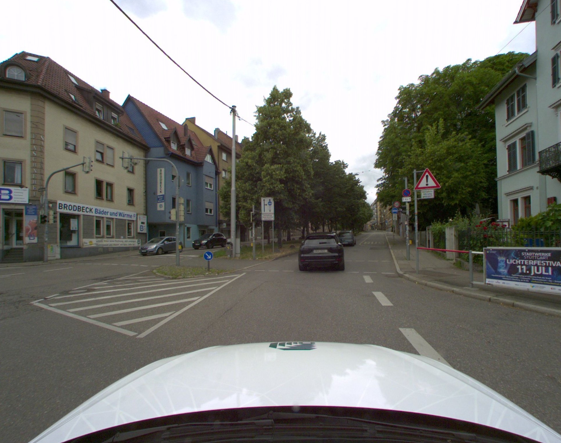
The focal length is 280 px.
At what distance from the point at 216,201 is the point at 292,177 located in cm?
2148

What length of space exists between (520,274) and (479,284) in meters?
1.38

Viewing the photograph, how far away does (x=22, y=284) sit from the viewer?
9968 millimetres

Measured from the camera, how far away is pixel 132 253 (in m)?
24.9

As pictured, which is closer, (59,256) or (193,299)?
(193,299)

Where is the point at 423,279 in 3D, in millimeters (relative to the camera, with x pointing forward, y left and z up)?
(8515, -4471, -1789)

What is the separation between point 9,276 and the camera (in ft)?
38.9

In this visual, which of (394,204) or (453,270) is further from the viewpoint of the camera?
(394,204)

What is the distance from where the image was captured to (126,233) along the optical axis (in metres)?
27.7

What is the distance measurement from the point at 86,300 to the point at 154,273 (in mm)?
5662

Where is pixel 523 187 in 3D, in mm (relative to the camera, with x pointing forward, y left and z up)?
(16222, -14351, 1950)

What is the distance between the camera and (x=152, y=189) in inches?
1195

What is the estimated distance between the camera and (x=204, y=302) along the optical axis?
6636 millimetres

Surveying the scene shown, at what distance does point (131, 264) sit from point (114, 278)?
4.93 m

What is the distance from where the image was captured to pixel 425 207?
23544 mm

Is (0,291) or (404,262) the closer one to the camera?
(0,291)

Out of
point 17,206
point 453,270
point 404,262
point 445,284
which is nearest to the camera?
point 445,284

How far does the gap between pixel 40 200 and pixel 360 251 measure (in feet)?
74.0

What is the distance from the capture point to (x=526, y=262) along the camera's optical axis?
6.03 metres

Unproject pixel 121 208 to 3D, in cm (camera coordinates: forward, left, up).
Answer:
(2716, 1502, 114)

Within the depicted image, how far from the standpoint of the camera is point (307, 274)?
1087cm

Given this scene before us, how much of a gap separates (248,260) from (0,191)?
16609mm

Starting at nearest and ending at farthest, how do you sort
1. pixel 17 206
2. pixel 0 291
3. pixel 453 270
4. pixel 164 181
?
pixel 0 291 → pixel 453 270 → pixel 17 206 → pixel 164 181
